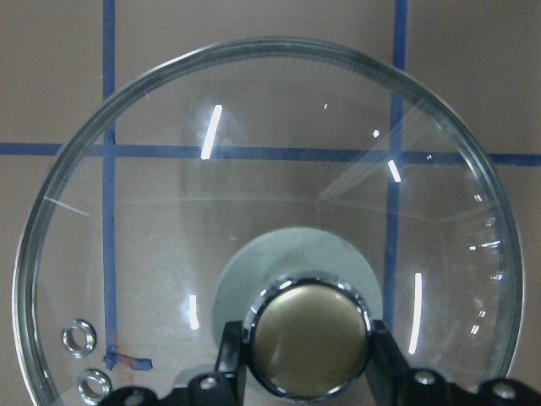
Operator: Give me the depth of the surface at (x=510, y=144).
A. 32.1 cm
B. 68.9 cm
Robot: A. 32.1 cm
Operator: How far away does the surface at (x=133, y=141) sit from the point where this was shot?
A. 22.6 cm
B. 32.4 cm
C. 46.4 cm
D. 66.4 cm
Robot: B. 32.4 cm
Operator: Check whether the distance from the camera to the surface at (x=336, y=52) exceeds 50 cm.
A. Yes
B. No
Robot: B. No
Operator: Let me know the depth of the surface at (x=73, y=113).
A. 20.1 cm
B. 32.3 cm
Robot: B. 32.3 cm
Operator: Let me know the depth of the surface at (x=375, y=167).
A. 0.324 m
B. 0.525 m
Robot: A. 0.324 m
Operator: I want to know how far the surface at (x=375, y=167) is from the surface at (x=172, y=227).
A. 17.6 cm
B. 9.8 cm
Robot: A. 17.6 cm
